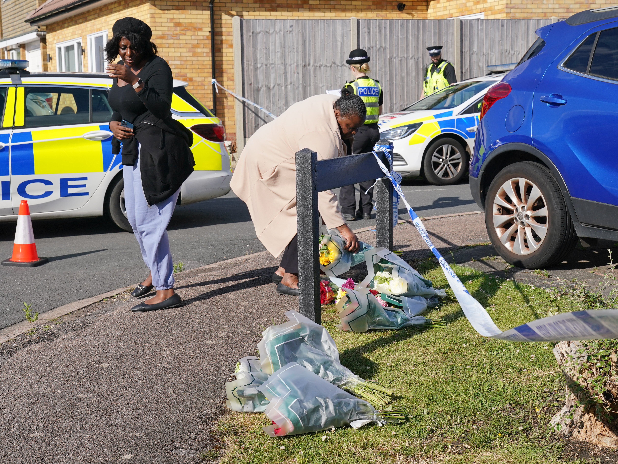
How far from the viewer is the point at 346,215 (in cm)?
812

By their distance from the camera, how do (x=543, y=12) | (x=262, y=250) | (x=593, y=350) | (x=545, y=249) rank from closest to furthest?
(x=593, y=350) < (x=545, y=249) < (x=262, y=250) < (x=543, y=12)

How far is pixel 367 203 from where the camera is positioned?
322 inches

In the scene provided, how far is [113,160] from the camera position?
23.6 feet

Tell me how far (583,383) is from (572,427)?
0.21 metres

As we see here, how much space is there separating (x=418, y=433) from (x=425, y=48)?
1406 cm

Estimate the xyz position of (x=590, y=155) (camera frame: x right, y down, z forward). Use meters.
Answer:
(1.87, -0.51, 4.51)

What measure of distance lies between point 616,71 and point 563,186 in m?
0.83

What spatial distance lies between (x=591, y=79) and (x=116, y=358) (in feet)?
11.7

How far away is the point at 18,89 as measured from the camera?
7090 mm

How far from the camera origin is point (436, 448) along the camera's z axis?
266cm

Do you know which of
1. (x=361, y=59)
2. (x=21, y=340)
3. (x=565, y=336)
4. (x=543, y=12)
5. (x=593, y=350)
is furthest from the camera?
(x=543, y=12)

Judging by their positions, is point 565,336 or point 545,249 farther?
point 545,249

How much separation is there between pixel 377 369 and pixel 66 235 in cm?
519

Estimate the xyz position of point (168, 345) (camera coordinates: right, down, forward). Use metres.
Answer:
(-0.82, 0.67, 3.95)

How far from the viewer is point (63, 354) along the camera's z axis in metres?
3.90

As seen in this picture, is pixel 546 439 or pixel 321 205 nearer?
pixel 546 439

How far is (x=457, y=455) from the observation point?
2611 millimetres

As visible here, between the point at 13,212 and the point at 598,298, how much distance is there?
5.89 m

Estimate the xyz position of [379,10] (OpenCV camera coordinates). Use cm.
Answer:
(176, -553, 1692)

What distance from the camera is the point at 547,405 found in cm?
296

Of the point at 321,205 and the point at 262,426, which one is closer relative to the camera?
the point at 262,426

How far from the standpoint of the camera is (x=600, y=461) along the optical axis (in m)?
2.55
